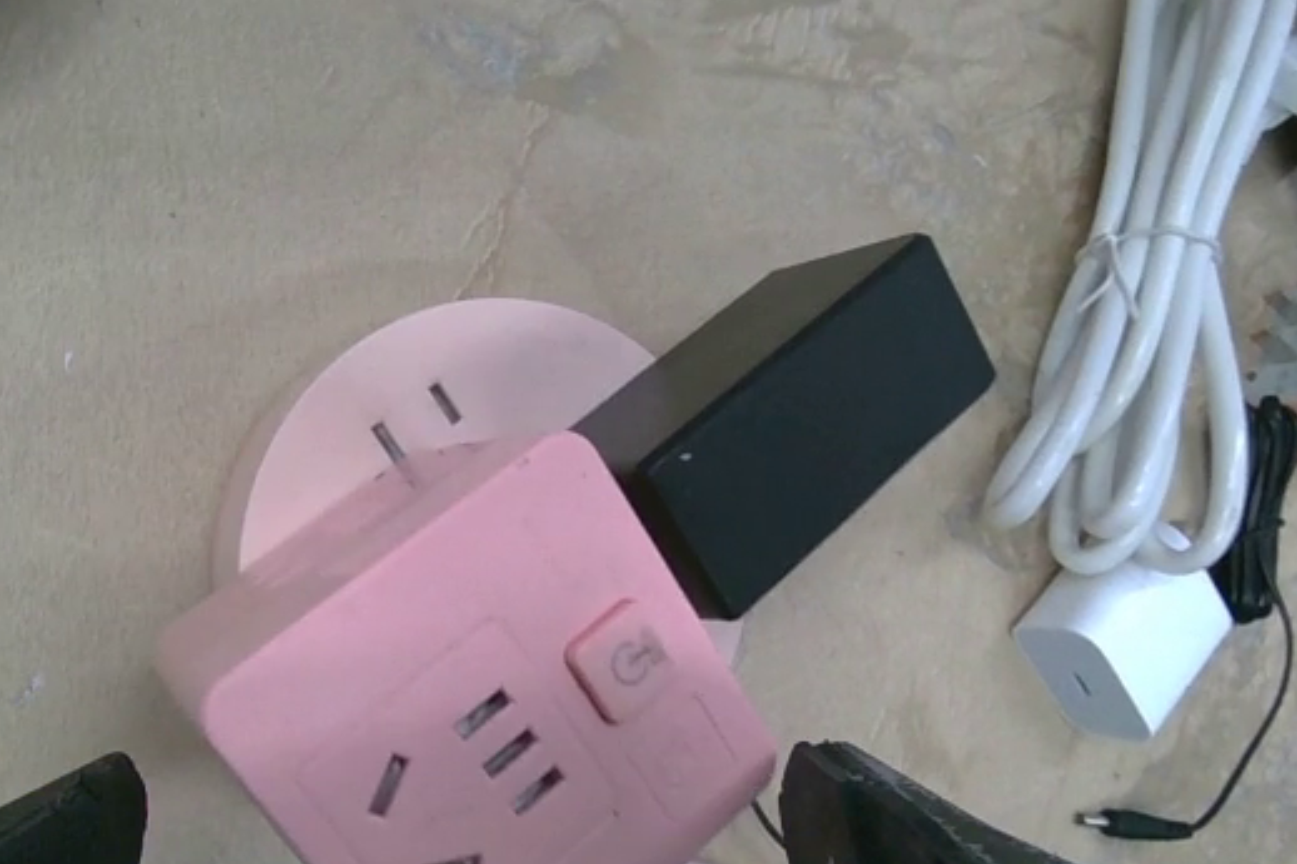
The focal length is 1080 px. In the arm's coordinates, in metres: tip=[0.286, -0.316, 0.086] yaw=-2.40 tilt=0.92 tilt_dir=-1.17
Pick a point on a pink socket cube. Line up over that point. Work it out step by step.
Pink socket cube: pixel (451, 677)
Going straight down, the gripper lands at: (479, 761)
Gap right in the image ≈ -0.010 m
Gap up in the image ≈ 0.013 m
Image right, in the arm's axes = (cos(yaw), sin(yaw)) = (cos(-2.40), sin(-2.40)) = (-0.737, -0.675)
Image up, in the arm's axes = (-sin(yaw), cos(yaw)) = (0.675, -0.737)
Move = gap right · image right + gap up · image up = -0.010 · (-0.737, -0.675) + 0.013 · (0.675, -0.737) = (0.016, -0.003) m
Goal = tip + move = (0.286, -0.316) + (0.016, -0.003) = (0.302, -0.319) m
Length of the move = √(0.016² + (-0.003)²) = 0.016 m
Already lined up (within 0.02 m)? 0.016 < 0.02, so yes
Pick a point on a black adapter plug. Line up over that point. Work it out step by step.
Black adapter plug: pixel (774, 419)
Going straight down, the gripper lands at: (479, 761)
Gap right in the image ≈ 0.046 m
Gap up in the image ≈ 0.050 m
Image right, in the arm's axes = (cos(yaw), sin(yaw)) = (cos(-2.40), sin(-2.40)) = (-0.737, -0.675)
Image up, in the arm's axes = (-sin(yaw), cos(yaw)) = (0.675, -0.737)
Move = gap right · image right + gap up · image up = 0.046 · (-0.737, -0.675) + 0.050 · (0.675, -0.737) = (0.000, -0.068) m
Goal = tip + move = (0.286, -0.316) + (0.000, -0.068) = (0.286, -0.384) m
Length of the move = √(0.000² + (-0.068)²) = 0.068 m
Already lined up (within 0.02 m)? 0.068 ≥ 0.02, so no
